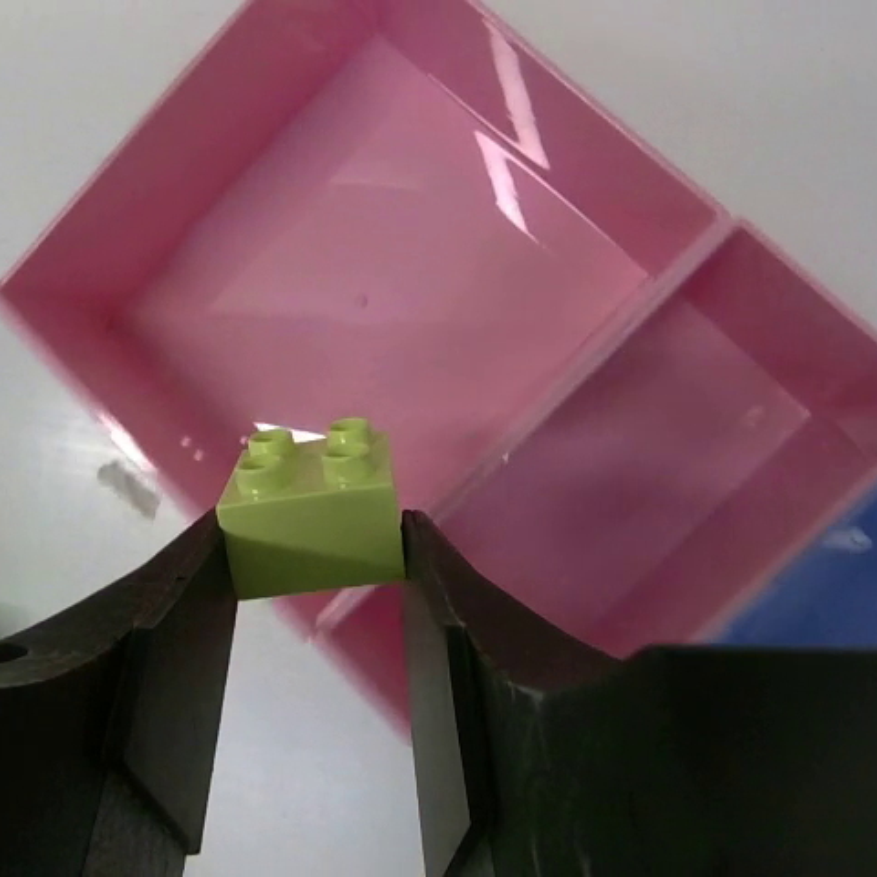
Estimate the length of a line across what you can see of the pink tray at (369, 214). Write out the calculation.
Actual size: about 22.3 cm
Opposite edges: (157, 107), (745, 598)
Apparent size = sqrt((745 - 157)^2 + (598 - 107)^2) = 766 px
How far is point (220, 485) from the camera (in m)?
0.244
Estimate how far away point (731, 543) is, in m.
0.220
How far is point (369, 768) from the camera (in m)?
0.275
